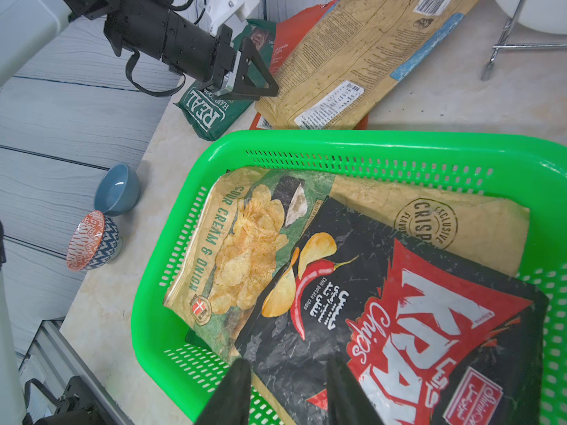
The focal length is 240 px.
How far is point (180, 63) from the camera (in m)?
0.29
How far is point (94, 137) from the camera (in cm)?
53.9
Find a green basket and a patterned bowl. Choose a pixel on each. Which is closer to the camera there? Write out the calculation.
Green basket: pixel (523, 177), depth ~ 15.8 cm
Patterned bowl: pixel (91, 229), depth ~ 49.5 cm
Comparison: 15.8 < 49.5
Closer to the camera: green basket
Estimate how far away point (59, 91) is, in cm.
48.5
